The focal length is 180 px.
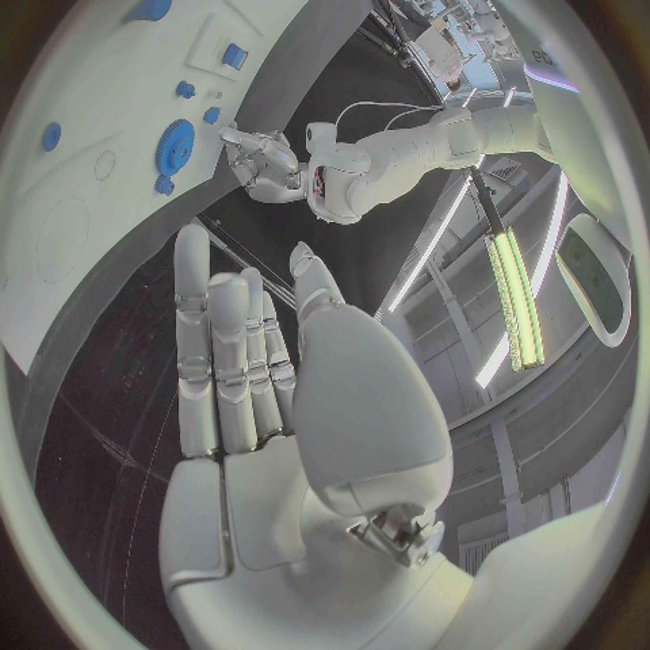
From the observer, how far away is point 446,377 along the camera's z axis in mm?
2180

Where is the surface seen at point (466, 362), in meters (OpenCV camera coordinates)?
(2.008, 0.416, 1.992)

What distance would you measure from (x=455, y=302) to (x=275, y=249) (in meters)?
2.247

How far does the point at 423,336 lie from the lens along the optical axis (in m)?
2.730

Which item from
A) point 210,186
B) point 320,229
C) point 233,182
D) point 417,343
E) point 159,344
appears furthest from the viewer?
point 417,343

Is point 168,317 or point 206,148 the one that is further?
point 168,317

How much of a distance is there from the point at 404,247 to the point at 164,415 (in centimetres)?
169.5

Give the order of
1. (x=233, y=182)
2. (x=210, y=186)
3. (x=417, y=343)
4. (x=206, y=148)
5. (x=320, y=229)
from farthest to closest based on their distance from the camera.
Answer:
(x=417, y=343) → (x=320, y=229) → (x=233, y=182) → (x=210, y=186) → (x=206, y=148)

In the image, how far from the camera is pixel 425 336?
2696 millimetres

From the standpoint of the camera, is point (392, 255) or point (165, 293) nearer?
point (165, 293)

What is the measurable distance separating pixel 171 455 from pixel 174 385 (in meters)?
0.224

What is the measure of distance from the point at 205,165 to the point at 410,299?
3.567 metres

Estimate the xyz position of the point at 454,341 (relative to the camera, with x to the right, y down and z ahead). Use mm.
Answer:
(1977, 209, 2239)

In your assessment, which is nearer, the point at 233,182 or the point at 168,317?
the point at 233,182

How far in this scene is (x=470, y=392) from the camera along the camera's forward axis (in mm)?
1822

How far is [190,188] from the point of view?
0.804ft

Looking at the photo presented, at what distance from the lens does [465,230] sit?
8.242 ft

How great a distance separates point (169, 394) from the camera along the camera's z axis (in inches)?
21.98

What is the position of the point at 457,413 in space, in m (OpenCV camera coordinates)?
(1.793, 0.933, 1.868)

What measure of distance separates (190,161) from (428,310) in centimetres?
335.0

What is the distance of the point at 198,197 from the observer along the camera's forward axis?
0.970 ft

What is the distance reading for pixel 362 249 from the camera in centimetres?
126.8

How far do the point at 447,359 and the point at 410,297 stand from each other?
1.296 meters
